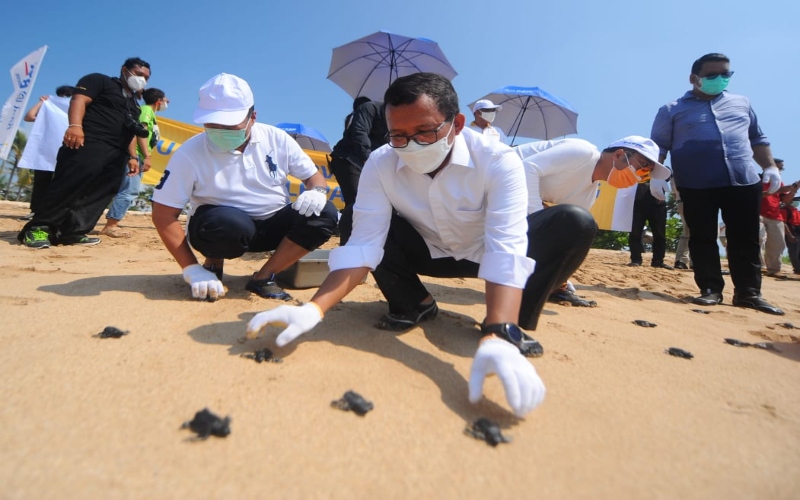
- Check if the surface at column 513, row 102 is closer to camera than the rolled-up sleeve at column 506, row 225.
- no
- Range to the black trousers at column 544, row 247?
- 1.62 metres
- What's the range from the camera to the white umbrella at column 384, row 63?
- 4.21 metres
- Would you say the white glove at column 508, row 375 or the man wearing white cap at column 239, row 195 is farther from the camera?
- the man wearing white cap
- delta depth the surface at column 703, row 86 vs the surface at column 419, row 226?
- 0.92 metres
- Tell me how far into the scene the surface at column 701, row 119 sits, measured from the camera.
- 2.63 metres
